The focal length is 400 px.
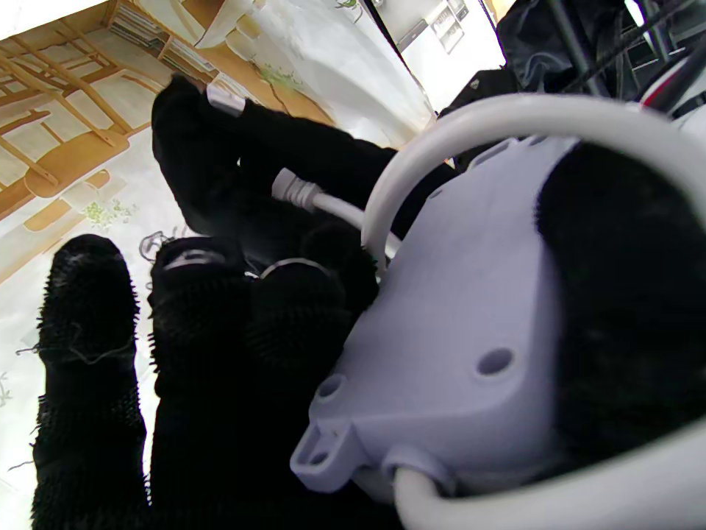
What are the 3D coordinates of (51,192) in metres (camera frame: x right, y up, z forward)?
(-0.431, 0.104, 0.521)

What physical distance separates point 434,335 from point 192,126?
118mm

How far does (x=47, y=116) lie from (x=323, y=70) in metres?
0.722

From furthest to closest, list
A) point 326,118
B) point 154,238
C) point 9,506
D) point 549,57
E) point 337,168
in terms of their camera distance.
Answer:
1. point 326,118
2. point 549,57
3. point 154,238
4. point 9,506
5. point 337,168

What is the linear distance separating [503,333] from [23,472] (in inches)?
22.33

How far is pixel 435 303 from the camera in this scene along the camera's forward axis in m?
0.083

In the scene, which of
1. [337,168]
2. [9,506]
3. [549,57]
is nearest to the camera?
[337,168]

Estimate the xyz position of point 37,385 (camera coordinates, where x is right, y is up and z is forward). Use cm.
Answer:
(-38.3, -14.7, 43.8)

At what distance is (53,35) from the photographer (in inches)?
26.27

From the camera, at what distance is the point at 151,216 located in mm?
604

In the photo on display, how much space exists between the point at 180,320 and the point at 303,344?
0.088ft

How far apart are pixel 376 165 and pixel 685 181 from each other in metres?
0.104

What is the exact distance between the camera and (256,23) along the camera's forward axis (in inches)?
40.29

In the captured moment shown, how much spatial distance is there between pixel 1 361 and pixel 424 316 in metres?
0.560

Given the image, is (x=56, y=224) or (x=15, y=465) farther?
(x=56, y=224)

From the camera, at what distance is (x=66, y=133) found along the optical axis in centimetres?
56.6

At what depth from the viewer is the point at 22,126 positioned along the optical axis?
1.737ft

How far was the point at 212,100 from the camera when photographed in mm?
144

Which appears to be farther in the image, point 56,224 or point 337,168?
point 56,224

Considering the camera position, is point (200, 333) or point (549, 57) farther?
point (549, 57)

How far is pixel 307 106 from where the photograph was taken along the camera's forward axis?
96.5 cm

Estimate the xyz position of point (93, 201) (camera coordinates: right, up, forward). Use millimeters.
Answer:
(-387, 95, 553)

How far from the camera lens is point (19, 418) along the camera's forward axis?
41.7cm
